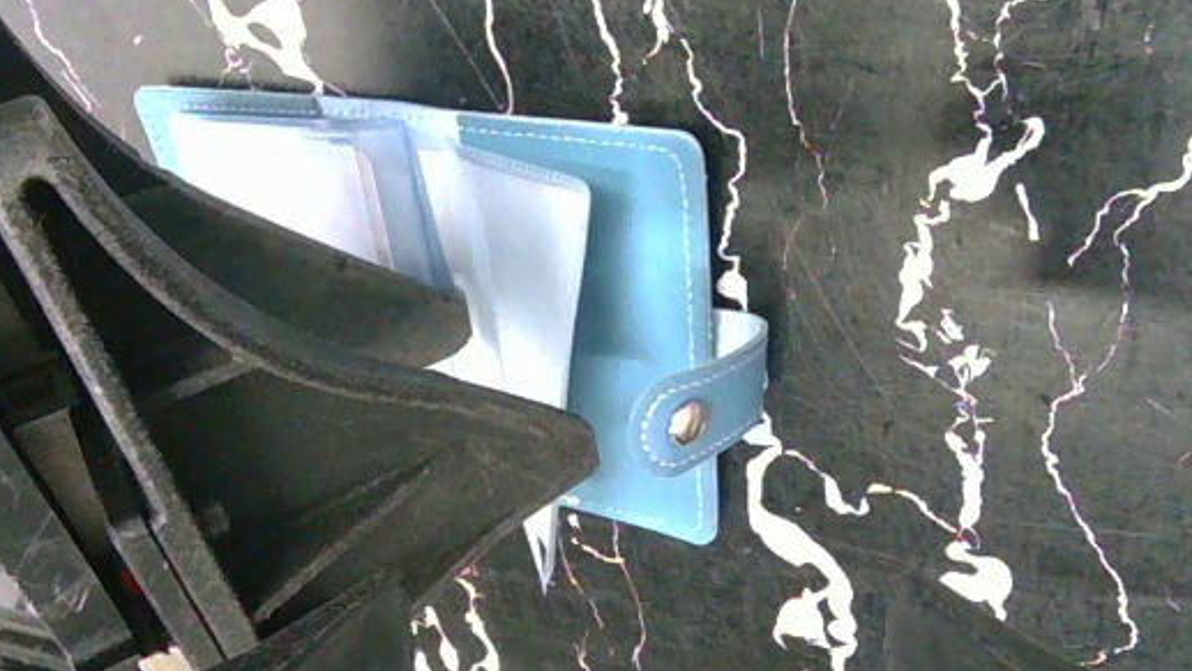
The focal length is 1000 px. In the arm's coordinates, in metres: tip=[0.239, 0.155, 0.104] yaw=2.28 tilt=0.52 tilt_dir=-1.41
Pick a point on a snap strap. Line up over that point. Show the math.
Snap strap: pixel (718, 395)
Spot straight below the gripper: (832, 329)
Offset right in the picture ~ -0.018 m
Offset up in the picture ~ -0.011 m
Picture right, in the arm's axes = (cos(yaw), sin(yaw)) = (cos(2.28), sin(2.28)) = (-0.651, 0.759)
Picture up, in the arm's axes = (-sin(yaw), cos(yaw)) = (-0.759, -0.651)
Move = offset right * picture right + offset up * picture up = -0.018 * (-0.651, 0.759) + (-0.011) * (-0.759, -0.651) = (0.020, -0.007) m
Goal = tip + move = (0.239, 0.155) + (0.020, -0.007) = (0.259, 0.148) m
Distance to move = sqrt(0.020**2 + (-0.007)**2) = 0.021 m
Lined up already (within 0.02 m)? 0.021 >= 0.02, so no
